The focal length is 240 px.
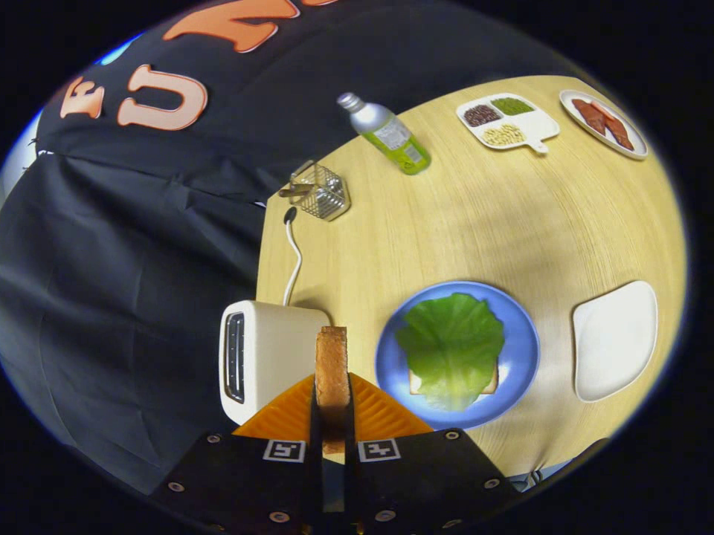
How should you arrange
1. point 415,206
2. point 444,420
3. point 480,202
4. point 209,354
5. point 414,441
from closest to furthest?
point 414,441
point 444,420
point 480,202
point 415,206
point 209,354

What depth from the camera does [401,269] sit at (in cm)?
36.5

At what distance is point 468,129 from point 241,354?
56.3cm

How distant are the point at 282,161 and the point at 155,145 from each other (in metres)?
0.493

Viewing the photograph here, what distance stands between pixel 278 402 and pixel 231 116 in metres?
0.750

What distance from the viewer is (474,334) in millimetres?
244

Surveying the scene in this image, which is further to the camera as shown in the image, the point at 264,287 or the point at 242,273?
the point at 242,273

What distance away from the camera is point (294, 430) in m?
0.075

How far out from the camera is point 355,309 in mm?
397

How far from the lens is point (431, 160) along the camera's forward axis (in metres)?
0.379

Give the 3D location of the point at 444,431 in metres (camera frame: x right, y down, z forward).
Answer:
(0.035, 0.070, 0.067)

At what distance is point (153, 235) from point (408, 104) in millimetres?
1005

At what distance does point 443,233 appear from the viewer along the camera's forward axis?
13.22 inches

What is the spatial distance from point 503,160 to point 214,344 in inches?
41.11

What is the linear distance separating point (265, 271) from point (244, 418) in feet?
1.493

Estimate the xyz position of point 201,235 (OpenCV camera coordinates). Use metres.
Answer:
(-0.634, -0.161, 0.849)

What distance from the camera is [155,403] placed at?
20.02 inches

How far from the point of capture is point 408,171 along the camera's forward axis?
15.15 inches

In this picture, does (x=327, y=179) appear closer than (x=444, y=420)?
No

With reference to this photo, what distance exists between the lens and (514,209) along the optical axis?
270mm

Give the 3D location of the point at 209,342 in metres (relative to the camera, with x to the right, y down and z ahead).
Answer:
(-0.551, 0.322, 0.757)

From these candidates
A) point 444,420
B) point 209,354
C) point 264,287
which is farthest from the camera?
point 209,354

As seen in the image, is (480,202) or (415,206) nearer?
(480,202)
